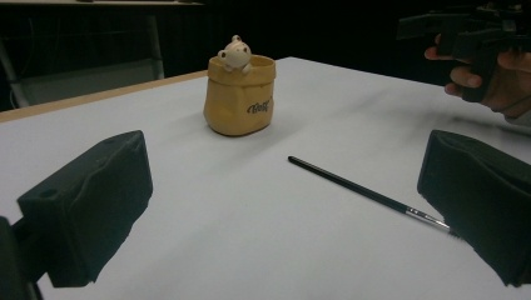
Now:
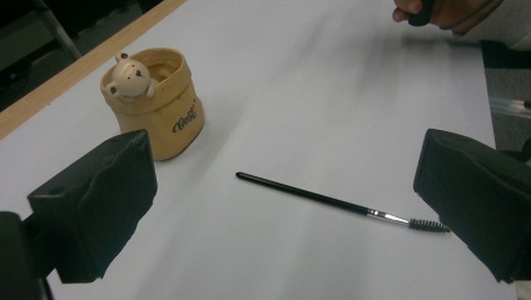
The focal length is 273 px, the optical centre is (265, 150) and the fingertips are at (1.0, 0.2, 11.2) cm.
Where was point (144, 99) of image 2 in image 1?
[239, 73]
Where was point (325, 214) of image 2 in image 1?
[363, 202]
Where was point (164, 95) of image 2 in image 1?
[253, 78]
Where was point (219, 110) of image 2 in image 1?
[284, 121]
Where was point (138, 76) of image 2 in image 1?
[244, 52]
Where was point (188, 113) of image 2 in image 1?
[263, 103]
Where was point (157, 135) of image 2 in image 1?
[234, 107]
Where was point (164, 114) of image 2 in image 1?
[247, 92]
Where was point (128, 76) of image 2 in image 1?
[237, 49]
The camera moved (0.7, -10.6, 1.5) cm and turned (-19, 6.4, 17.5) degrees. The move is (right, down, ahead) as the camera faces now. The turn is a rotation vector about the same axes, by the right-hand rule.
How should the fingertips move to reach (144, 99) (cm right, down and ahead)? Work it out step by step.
Same point in image 1: (239, 73)
Lens distortion: small
Corrected for the turn = (239, 73) rotated by (19, -6.4, -17.5) degrees = (159, -21)
Disparity in y = -21 - 99 = -120 px
Pixels from centre = -21 - 150 = -171 px
Depth = (focal length × move down - pixels from centre × move ahead) / disparity = (273 × (-10.6) - (-171) × 1.5) / (-120) = (-2893.8 - (-256.5)) / (-120) = -2637.3 / (-120) = 22.0 cm
Right of the camera = (x - centre x) × depth / focal length = (144 - 265) × 22.0 / 273 = -9.8 cm
Down from the camera = (y - centre y) × depth / focal length = (99 - 150) × 22.0 / 273 = -4.1 cm
Offset = (right, down, depth) - fingertips = (-9.8, -4.1, 22.0) - (1.0, 0.2, 11.2) = (-10.8, -4.3, 10.8) cm
Between the fingers? no
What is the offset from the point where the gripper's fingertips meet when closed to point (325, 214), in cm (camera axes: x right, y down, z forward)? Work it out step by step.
Same point in image 1: (363, 202)
Lens distortion: small
Corrected for the turn = (363, 202) rotated by (19, -6.4, -17.5) degrees = (328, 85)
Disparity in y = 85 - 214 = -129 px
Pixels from centre = 85 - 150 = -65 px
Depth = (focal length × move down - pixels from centre × move ahead) / disparity = (273 × (-10.6) - (-65) × 1.5) / (-129) = (-2893.8 - (-97.5)) / (-129) = -2796.3 / (-129) = 21.7 cm
Right of the camera = (x - centre x) × depth / focal length = (325 - 265) × 21.7 / 273 = 4.8 cm
Down from the camera = (y - centre y) × depth / focal length = (214 - 150) × 21.7 / 273 = 5.1 cm
Offset = (right, down, depth) - fingertips = (4.8, 5.1, 21.7) - (1.0, 0.2, 11.2) = (3.8, 4.9, 10.5) cm
Between the fingers? no
